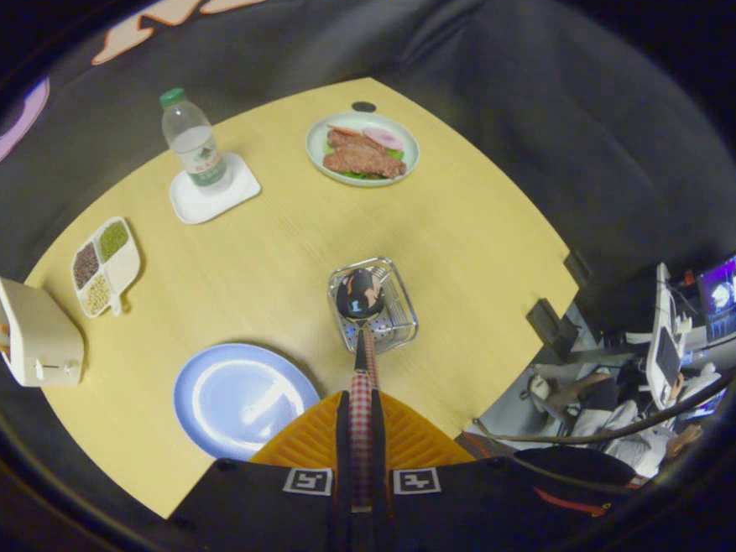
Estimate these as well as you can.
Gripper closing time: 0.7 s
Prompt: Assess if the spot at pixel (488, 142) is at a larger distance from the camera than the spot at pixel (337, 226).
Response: yes

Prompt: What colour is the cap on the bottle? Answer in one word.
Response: Green

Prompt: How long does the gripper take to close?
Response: 0.7 seconds

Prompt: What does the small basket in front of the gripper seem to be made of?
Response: It seems to be made of shiny metal.

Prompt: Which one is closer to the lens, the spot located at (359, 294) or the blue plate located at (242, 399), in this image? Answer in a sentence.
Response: The spot located at (359, 294) is in front.

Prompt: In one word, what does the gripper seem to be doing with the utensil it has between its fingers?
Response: Holding

